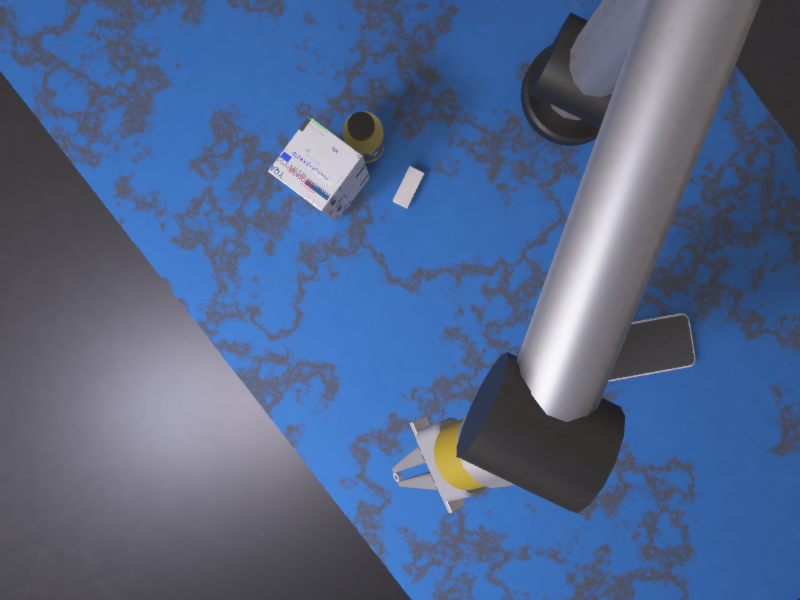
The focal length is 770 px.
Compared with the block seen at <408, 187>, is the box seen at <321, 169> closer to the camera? yes
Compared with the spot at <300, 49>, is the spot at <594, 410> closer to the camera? yes
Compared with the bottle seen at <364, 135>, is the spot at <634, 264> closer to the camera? yes
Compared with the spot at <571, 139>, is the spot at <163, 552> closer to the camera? no
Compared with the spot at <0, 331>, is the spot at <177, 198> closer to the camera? yes
